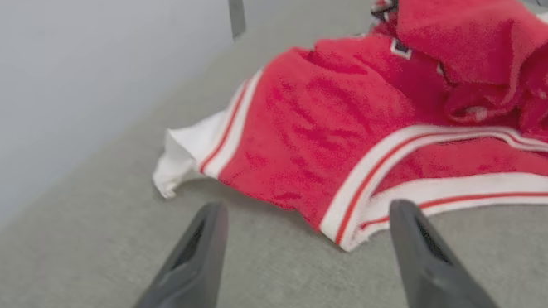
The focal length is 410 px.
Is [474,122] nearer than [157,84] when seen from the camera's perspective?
Yes

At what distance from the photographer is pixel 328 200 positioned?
23.0 centimetres

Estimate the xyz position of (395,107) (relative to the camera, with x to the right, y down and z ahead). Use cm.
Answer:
(7.8, -3.0, 25.6)

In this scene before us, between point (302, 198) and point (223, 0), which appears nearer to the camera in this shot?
point (302, 198)

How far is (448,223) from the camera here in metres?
0.23

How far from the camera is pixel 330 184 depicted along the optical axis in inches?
9.28

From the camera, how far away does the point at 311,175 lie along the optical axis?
0.786 feet

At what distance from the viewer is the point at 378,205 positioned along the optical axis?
0.23 m

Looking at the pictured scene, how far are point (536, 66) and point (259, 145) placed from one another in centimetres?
17.3

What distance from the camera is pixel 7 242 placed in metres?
0.24

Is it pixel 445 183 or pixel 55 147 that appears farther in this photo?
pixel 55 147

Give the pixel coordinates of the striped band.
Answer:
(443,186)

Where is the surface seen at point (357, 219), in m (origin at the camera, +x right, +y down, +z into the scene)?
(0.046, 0.037, 0.223)

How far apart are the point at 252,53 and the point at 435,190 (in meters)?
0.21

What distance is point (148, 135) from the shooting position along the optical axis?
301mm

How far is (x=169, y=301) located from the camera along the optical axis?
7.5cm

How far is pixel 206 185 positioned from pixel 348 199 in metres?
0.09
